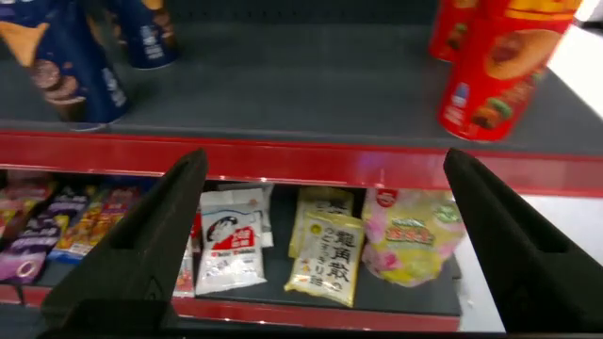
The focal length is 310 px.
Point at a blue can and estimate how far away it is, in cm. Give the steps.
Position in the image: (53, 43)
Edges: (32, 78), (94, 35)
Apparent span = √((94 - 32)² + (78 - 35)²) = 75 px
True span ≈ 6.1 cm
Distance from the camera = focal length × true span / apparent span = 310 × 6.1 / 75 = 25.2 cm
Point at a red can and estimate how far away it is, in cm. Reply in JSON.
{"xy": [457, 20], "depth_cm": 35.6}
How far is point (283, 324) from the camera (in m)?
0.626
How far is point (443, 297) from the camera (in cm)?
60.8
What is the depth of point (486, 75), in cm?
23.7
